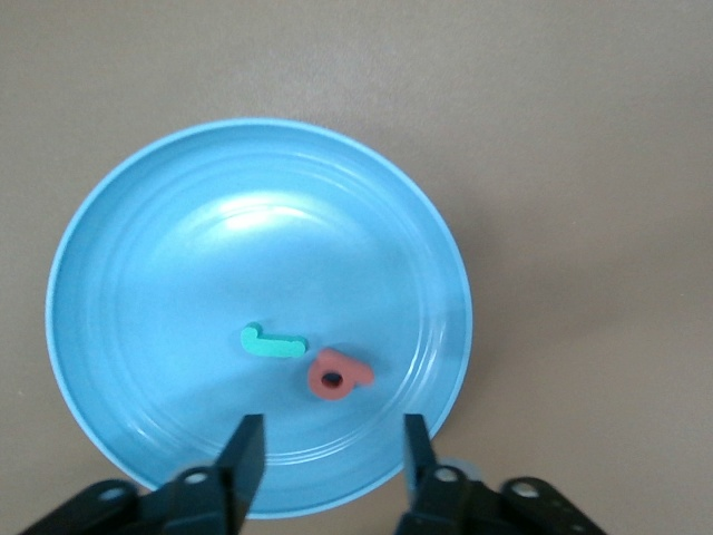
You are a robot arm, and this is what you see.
Input: Please tell me the depth of the blue plate located at x=275, y=223 as seen from the camera. Round it.
Output: Its depth is about 21 centimeters.
Input: need to line the fingers up with the blue plate located at x=275, y=223, which way, left or right?
Output: Should be left.
